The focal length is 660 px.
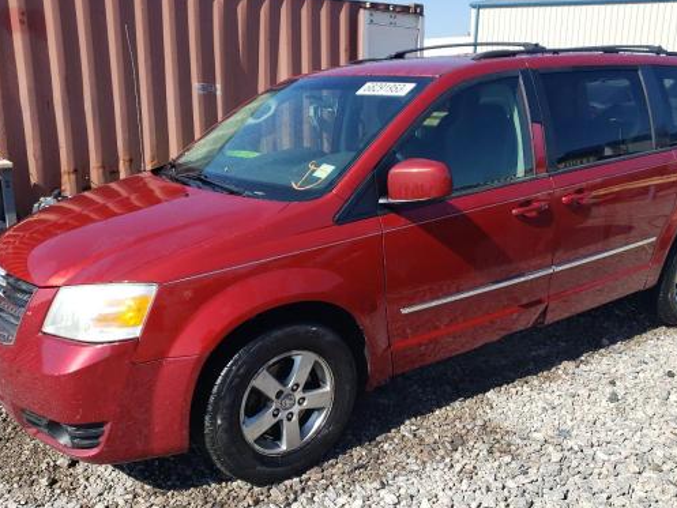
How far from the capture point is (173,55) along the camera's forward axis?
7033 mm

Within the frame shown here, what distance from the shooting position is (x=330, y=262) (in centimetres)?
286

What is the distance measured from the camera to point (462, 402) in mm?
3661

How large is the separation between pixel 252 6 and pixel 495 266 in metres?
5.30

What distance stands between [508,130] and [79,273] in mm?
2237

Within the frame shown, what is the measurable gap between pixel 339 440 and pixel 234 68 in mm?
5338

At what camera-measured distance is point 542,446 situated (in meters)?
3.23

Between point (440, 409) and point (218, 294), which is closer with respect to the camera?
point (218, 294)

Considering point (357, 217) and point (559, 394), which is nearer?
point (357, 217)

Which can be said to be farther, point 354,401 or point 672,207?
point 672,207

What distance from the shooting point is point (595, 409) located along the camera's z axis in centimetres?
357

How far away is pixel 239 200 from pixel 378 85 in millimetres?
1038

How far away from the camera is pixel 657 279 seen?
14.7ft

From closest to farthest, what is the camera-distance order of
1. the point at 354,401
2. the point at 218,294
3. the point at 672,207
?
the point at 218,294 → the point at 354,401 → the point at 672,207

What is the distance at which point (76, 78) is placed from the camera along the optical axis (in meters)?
6.62

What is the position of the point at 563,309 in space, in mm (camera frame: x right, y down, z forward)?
(1336, 332, 3884)

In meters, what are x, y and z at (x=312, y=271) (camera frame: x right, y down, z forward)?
(-0.11, 0.07, 2.81)

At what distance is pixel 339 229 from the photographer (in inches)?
114

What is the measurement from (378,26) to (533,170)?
5607 mm

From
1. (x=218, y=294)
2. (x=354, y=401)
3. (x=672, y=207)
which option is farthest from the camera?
(x=672, y=207)

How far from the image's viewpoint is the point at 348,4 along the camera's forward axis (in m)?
8.25

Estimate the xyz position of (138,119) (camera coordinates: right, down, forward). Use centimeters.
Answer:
(-209, -141, 701)

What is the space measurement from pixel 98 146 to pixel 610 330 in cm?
514
